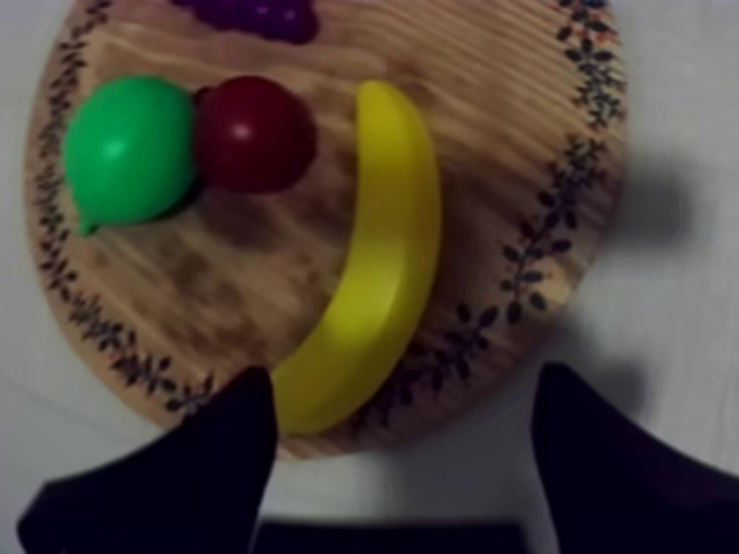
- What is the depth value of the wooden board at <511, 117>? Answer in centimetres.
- That's 21.5 cm.
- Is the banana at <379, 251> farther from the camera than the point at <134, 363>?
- no
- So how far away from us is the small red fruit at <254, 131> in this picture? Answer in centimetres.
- The depth is 20.4 cm.
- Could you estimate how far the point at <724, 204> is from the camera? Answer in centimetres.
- Close to 20.1 cm.
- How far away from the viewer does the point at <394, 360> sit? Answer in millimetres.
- It's about 201 mm away.
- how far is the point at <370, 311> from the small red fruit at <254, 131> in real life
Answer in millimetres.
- ~79 mm
